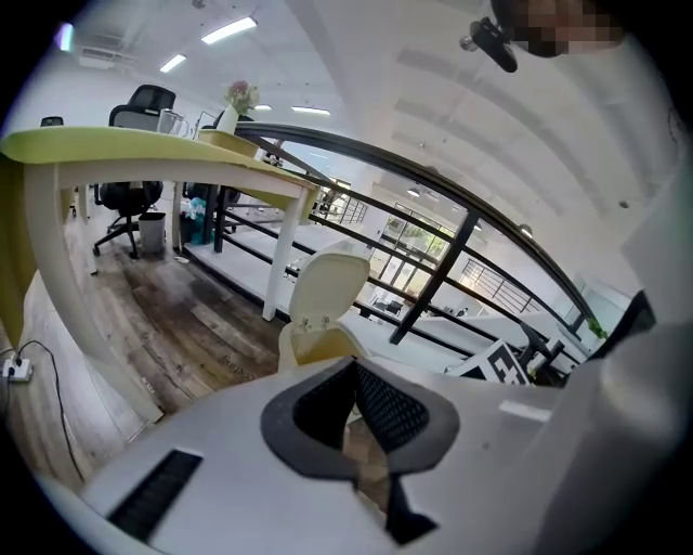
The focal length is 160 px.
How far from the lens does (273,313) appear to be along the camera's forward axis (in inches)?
33.65

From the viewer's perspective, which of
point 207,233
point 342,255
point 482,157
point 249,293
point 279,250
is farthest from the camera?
point 482,157

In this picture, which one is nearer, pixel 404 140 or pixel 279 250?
pixel 279 250

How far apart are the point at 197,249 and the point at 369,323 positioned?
1390 mm

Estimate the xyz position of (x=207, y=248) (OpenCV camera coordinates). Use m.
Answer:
(-1.101, -0.218, 1.029)

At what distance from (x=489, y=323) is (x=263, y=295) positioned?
333.2 centimetres

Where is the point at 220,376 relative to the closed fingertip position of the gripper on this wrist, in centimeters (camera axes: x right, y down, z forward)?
(-52.6, 35.0, 38.7)

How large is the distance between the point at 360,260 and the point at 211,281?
3.556 feet

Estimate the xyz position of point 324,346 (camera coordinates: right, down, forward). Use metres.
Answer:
(-0.082, 0.233, 0.518)

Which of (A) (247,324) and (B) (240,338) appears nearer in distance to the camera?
(B) (240,338)

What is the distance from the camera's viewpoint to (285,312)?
877 mm

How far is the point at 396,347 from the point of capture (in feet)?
3.067

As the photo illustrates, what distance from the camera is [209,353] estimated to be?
54.8 centimetres

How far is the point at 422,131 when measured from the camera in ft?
10.580

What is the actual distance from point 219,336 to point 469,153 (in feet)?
18.591

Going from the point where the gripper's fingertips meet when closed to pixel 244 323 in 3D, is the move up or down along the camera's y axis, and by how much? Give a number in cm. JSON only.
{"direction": "down", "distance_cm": 19.7}

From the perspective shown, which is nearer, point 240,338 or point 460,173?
point 240,338

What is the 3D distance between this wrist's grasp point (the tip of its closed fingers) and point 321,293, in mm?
296

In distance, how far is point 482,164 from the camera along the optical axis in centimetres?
310.8

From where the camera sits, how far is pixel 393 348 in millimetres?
920

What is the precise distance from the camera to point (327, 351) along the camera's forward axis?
0.524 meters

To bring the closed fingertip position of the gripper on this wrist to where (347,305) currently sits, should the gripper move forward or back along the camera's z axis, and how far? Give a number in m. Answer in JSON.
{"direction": "forward", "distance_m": 0.359}

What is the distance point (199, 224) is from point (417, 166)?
59.20 inches

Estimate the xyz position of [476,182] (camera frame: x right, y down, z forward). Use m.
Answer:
(4.014, -2.955, 3.919)

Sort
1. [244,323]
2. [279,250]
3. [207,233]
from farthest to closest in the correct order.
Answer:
[207,233] → [244,323] → [279,250]

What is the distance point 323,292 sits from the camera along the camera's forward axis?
39.6cm

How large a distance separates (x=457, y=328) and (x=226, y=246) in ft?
10.539
